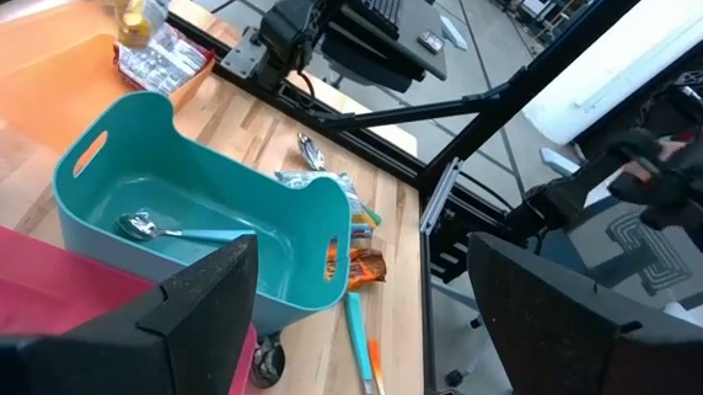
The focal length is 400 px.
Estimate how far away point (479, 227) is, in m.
0.841
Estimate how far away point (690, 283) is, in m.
1.403
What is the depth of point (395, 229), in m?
0.688
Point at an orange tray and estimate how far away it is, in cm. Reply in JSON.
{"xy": [39, 73], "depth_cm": 50.8}
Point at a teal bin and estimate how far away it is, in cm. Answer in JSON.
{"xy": [149, 170], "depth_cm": 48.6}
